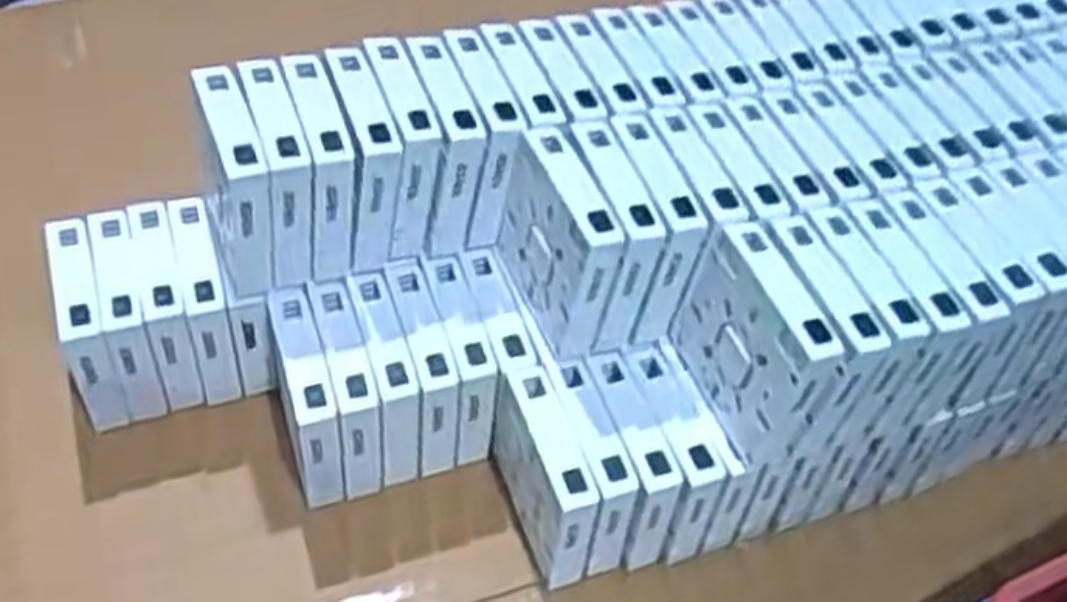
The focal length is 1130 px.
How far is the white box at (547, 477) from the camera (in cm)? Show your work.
Opposite edges: (505, 376), (583, 575)
True size ≈ 11.3 cm
Size in pixels = √((583 − 505)² + (575 − 376)²) = 214 px
Distance = focal length × true size / size in pixels = 1130 × 11.3 / 214 = 59.7 cm
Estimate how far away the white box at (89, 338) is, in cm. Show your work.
Opposite edges: (57, 220), (106, 430)
True size ≈ 12.2 cm
Size in pixels = √((106 − 57)² + (430 − 220)²) = 216 px
Distance = focal length × true size / size in pixels = 1130 × 12.2 / 216 = 63.8 cm
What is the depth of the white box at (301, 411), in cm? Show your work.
Opposite edges: (287, 289), (328, 505)
True size ≈ 12.0 cm
Size in pixels = √((328 − 287)² + (505 − 289)²) = 220 px
Distance = focal length × true size / size in pixels = 1130 × 12.0 / 220 = 61.6 cm
